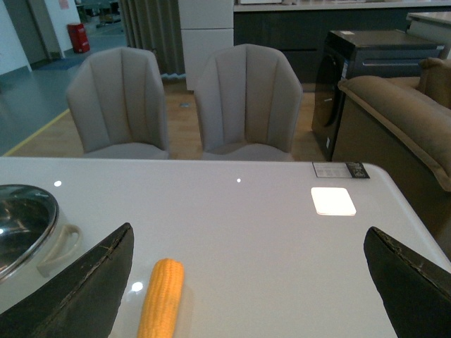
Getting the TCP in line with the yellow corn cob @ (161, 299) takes 3.9 inches to the left and 10.9 inches down.
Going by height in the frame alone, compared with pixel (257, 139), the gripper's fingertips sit lower.
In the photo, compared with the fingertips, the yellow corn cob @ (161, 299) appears lower.
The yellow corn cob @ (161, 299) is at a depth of 15.3 inches.
